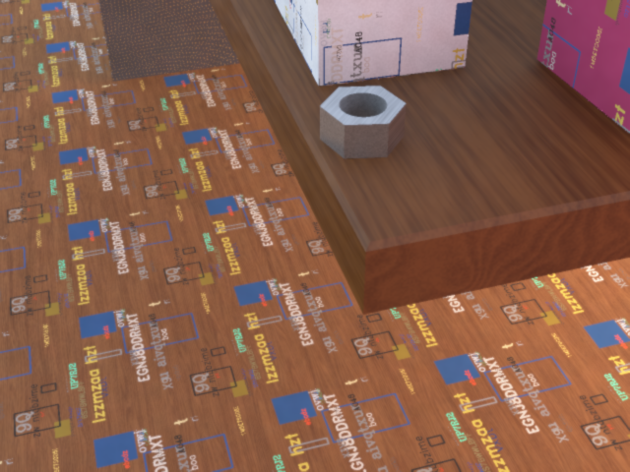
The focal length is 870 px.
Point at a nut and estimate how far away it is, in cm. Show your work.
Position in the image: (362, 130)
Opposite edges: (320, 122), (404, 122)
Size in the image = 404 - 320 = 84 px
Real size: about 2.9 cm
Depth = focal length * real size / size in the image = 870 * 2.9 / 84 = 30.0 cm
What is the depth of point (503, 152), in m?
0.298
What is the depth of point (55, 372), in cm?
144.3
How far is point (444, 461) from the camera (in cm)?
129.7
